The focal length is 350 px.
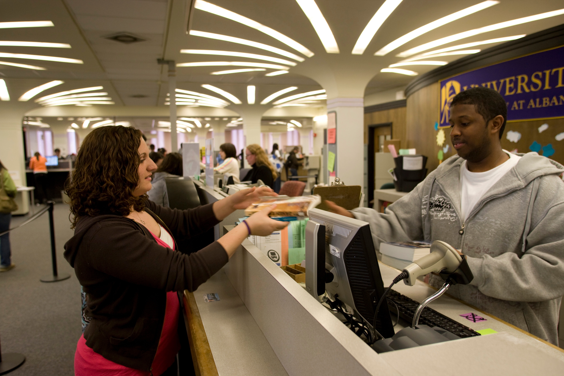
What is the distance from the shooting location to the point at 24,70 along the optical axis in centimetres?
796

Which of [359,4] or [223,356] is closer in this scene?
[223,356]

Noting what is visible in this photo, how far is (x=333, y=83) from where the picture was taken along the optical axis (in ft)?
24.3

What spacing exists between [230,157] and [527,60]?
454 cm

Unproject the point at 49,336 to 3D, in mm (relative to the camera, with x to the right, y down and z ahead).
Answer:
(-2106, 1350, 3180)

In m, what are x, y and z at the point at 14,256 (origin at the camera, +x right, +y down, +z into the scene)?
(-4.30, 1.10, 5.62)

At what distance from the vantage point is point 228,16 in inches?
194

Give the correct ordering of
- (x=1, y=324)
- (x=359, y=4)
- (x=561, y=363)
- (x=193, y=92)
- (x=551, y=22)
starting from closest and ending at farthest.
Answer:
(x=561, y=363)
(x=1, y=324)
(x=359, y=4)
(x=551, y=22)
(x=193, y=92)

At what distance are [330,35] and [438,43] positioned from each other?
7.02ft

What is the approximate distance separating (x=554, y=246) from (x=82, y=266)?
178cm

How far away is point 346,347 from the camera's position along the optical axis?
0.76 m

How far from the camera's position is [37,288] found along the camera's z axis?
14.2 feet

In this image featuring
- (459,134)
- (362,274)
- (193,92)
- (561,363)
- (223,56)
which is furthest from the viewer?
(193,92)

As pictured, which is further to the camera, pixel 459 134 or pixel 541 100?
pixel 541 100

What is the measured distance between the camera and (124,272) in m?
1.17

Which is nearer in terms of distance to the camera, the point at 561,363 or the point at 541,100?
the point at 561,363

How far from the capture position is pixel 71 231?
7.20 m

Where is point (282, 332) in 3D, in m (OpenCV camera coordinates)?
(0.00, 0.48, 1.16)

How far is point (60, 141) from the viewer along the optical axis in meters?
20.0

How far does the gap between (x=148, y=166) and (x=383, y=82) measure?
33.8ft

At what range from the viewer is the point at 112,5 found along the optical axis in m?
4.29

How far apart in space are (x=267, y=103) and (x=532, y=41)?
10.8m

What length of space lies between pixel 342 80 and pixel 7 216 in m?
6.21
